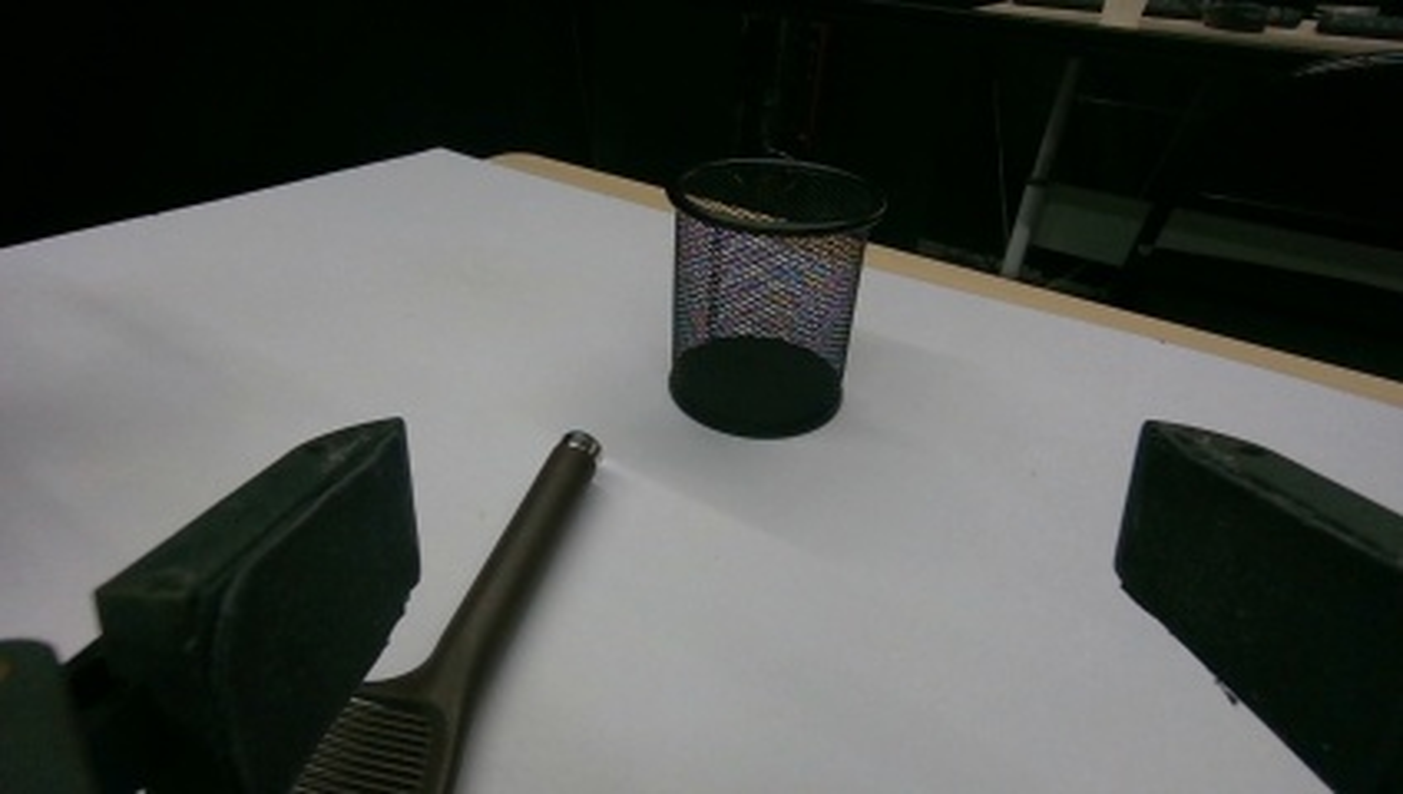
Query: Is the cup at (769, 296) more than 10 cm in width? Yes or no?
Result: no
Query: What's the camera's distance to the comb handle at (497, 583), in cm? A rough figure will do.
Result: 22 cm
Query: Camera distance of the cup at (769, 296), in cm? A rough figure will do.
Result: 28 cm
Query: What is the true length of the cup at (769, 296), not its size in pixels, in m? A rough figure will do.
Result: 0.13 m
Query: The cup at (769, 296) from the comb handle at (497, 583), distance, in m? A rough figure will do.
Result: 0.14 m
